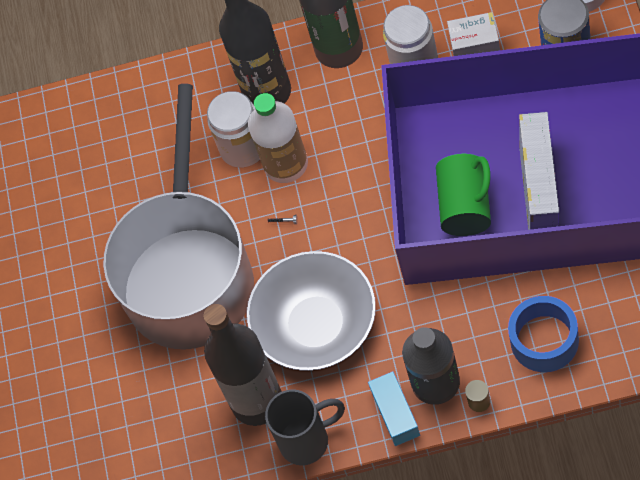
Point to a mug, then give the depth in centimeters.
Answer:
(463, 194), 288.9 centimeters

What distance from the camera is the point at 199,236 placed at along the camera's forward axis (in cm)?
300.6

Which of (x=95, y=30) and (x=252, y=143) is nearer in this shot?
(x=252, y=143)

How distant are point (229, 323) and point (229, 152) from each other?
0.445 meters

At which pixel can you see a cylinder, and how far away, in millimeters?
(477, 395), 2787 millimeters

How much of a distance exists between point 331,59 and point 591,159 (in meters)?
0.427

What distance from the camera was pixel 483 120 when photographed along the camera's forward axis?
3.021 m

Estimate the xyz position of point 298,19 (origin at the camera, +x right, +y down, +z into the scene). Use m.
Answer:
(-0.033, -0.343, 3.154)

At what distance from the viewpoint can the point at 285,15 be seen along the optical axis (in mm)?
4202

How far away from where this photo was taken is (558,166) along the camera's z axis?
9.736 feet

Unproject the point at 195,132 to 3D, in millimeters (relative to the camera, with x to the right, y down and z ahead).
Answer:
(-190, -164, 3091)

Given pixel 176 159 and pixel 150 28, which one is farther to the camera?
pixel 150 28

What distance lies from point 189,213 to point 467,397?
50.1 centimetres

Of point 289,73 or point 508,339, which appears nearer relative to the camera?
point 508,339

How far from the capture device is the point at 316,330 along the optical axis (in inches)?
114.52

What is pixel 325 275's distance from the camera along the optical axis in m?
2.930

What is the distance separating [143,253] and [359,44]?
460 mm

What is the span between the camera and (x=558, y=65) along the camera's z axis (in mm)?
2967

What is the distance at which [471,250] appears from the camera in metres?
2.834
